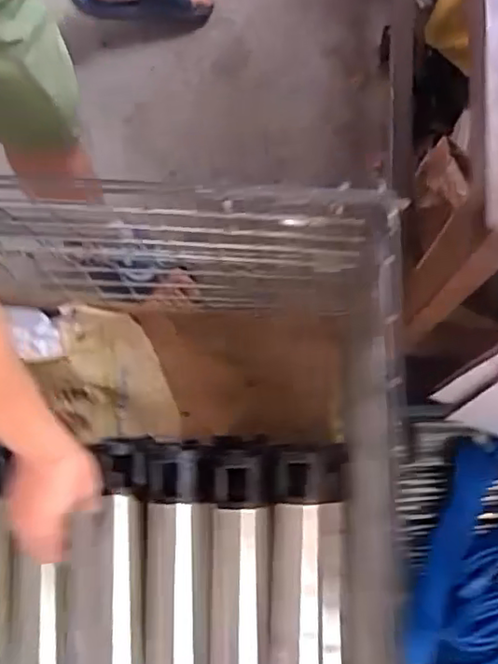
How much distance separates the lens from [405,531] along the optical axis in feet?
3.133

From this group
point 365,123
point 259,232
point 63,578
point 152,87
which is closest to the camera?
point 259,232

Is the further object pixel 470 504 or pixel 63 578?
pixel 470 504

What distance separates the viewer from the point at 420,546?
944 mm

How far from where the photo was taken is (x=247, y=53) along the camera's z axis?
1.284 m

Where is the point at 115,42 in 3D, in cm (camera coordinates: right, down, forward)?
(-28.9, -63.1, 129.6)

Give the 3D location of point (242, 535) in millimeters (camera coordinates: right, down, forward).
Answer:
(-5, 228, 715)

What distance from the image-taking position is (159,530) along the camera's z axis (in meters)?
0.719

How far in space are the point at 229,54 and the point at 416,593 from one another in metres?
1.103

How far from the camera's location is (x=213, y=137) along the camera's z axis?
1.215 metres

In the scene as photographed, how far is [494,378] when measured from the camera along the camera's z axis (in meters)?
0.711

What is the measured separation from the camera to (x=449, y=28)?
1.074 metres

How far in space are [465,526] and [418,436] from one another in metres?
0.151

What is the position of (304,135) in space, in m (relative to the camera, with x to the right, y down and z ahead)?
(0.115, -0.407, 1.210)

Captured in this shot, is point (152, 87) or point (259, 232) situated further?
point (152, 87)

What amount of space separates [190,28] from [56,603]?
45.11 inches

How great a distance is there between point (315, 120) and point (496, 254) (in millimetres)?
829

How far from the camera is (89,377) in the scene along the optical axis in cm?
95.8

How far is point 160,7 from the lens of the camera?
4.276 ft

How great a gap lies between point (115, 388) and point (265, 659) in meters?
0.451

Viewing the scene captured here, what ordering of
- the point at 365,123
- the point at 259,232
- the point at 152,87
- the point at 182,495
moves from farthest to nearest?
the point at 152,87 → the point at 365,123 → the point at 182,495 → the point at 259,232

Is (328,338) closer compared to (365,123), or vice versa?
(328,338)

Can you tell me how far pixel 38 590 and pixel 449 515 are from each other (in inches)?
23.11
